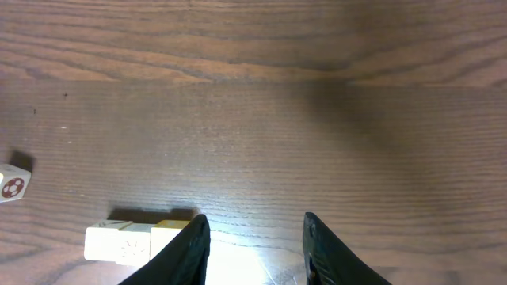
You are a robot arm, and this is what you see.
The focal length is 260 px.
Ignoring sideways offset, the block at (14,176) is ahead of the fingertips along the gripper's axis by 5.6 inches.
The block at (14,176) lies to the gripper's left.
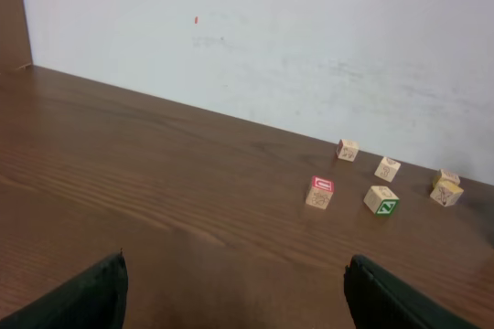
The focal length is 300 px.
Ignoring sideways offset, the cube at (380,200) is ahead of the fingertips along the gripper's axis by 11.2 inches.
The cube at (380,200) lies to the gripper's right.
